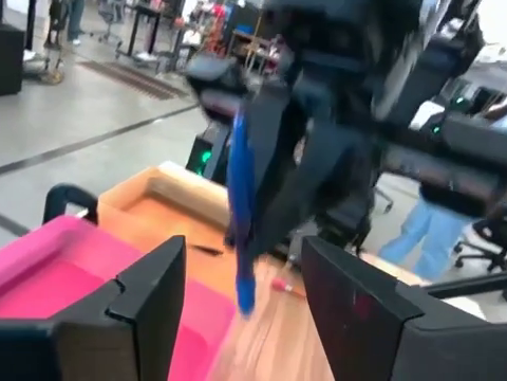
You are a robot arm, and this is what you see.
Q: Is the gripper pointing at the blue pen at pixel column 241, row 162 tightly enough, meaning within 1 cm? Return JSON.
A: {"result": false}
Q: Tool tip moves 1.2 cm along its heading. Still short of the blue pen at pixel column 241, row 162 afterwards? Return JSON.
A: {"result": true}
